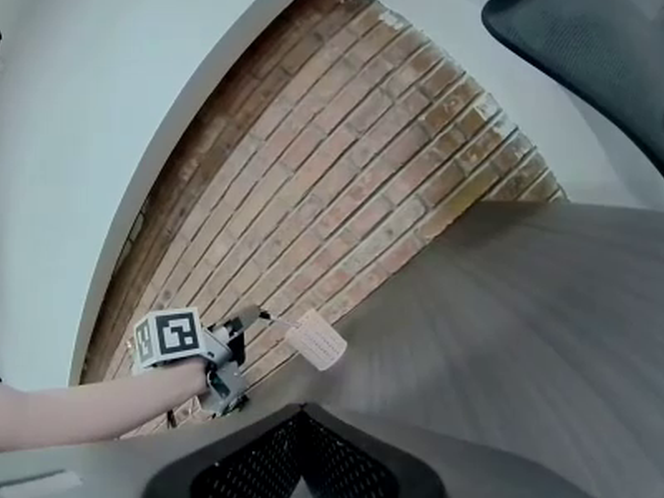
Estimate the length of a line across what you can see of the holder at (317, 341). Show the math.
Real size: about 8.3 cm
Edge pixels: (292, 347), (323, 318)
Size in the image = sqrt((323 - 292)^2 + (347 - 318)^2) = 42 px
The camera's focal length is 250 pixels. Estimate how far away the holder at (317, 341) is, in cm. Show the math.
Depth = focal length * real size / size in the image = 250 * 8.3 / 42 = 49.4 cm
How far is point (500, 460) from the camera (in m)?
0.121
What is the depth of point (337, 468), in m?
0.081
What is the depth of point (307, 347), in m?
0.479
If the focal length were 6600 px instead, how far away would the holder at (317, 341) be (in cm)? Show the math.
Depth = focal length * real size / size in the image = 6600 * 8.3 / 42 = 1304.3 cm
